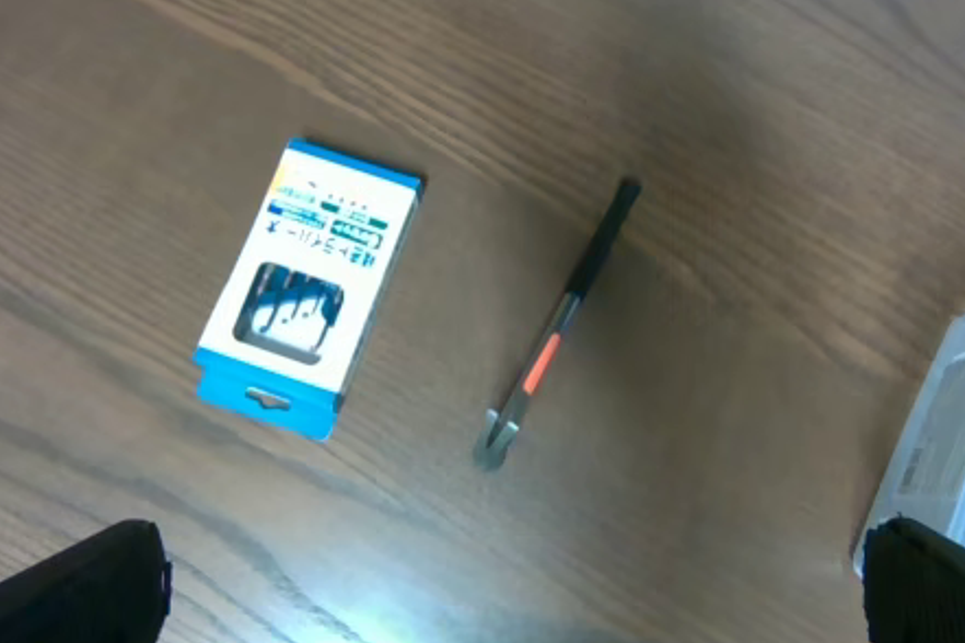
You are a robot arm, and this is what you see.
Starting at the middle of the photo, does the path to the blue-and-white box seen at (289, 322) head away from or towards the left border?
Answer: towards
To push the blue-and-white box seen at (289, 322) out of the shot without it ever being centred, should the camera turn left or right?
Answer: right
